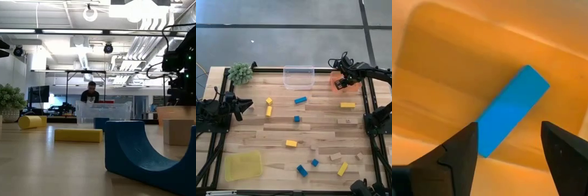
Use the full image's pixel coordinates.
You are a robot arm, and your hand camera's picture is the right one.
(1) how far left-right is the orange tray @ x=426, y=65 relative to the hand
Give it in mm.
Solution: 65 to the left
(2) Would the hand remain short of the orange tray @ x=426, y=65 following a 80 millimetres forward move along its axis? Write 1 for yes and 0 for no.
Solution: 0
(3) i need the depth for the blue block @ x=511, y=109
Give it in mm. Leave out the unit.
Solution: 138
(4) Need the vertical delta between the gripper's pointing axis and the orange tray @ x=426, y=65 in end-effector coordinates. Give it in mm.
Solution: 31 up
